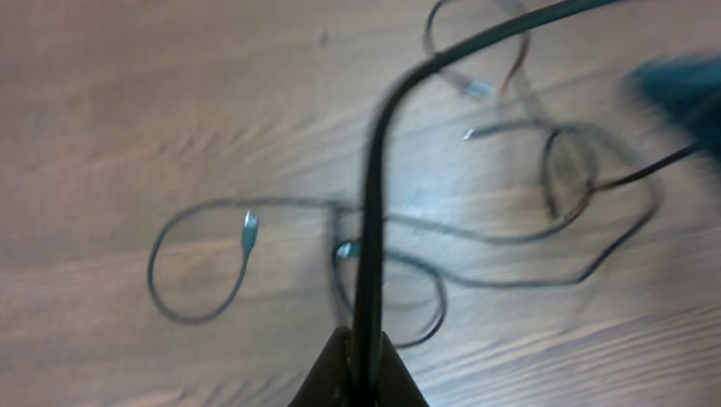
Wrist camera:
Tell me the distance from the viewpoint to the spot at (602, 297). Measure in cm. 42.5 centimetres
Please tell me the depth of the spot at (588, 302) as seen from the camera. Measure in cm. 42.6 centimetres
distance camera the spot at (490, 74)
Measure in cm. 44.8 centimetres
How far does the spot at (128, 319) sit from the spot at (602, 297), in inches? 21.1 inches
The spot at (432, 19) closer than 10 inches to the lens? nope
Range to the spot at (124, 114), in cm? 46.6 centimetres
